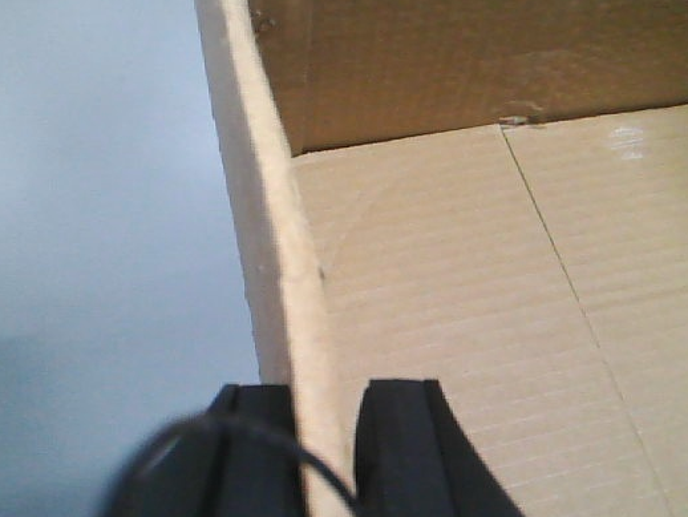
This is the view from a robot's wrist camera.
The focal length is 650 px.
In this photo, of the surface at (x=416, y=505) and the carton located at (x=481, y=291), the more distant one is the carton located at (x=481, y=291).
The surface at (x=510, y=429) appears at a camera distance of 11.5 inches.
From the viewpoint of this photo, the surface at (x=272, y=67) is 11.1 inches away.
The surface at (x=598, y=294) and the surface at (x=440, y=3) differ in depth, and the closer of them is the surface at (x=440, y=3).
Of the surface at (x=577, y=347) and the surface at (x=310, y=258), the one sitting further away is the surface at (x=577, y=347).
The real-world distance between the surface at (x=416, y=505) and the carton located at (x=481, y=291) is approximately 9.8 inches.
